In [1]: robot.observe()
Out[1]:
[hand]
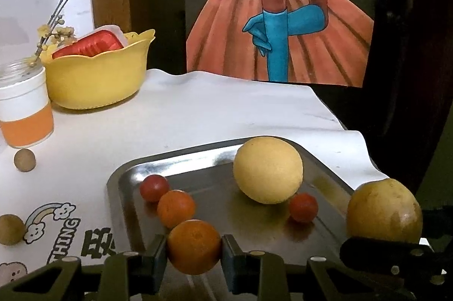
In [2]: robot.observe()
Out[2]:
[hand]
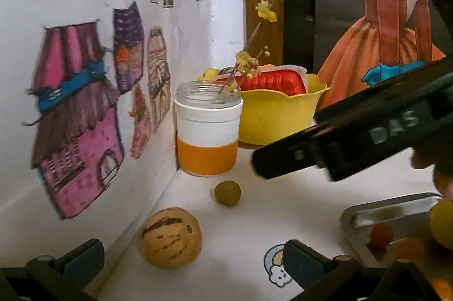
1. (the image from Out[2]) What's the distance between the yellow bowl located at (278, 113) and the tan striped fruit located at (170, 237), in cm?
about 24.8 centimeters
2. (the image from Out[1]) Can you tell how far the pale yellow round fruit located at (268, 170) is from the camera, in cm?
about 21.1 centimeters
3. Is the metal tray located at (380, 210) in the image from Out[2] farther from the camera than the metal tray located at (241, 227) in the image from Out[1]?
yes
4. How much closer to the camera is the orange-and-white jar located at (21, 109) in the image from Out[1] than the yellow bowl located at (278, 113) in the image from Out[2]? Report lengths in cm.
6.8 centimeters
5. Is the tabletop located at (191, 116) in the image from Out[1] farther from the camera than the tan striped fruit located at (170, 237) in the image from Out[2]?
yes
